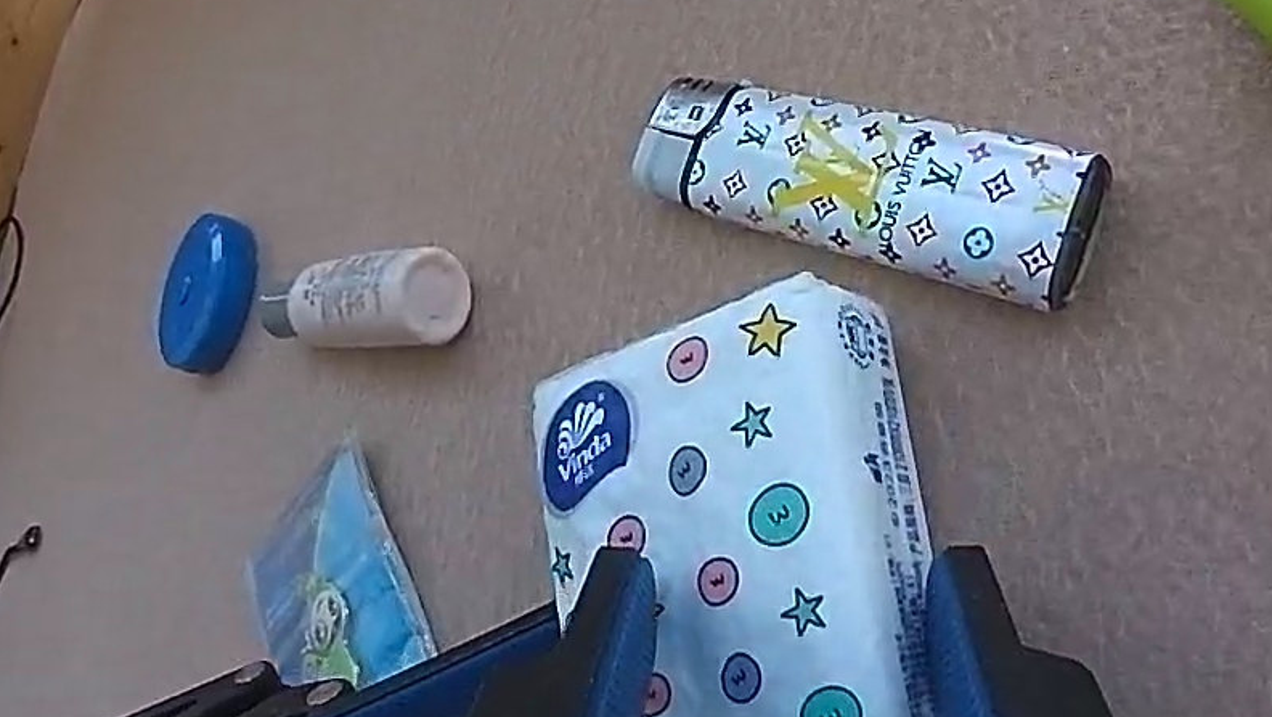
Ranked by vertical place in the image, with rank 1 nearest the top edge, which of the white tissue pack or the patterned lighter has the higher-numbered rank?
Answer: The white tissue pack.
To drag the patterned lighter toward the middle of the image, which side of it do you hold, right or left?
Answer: Left.
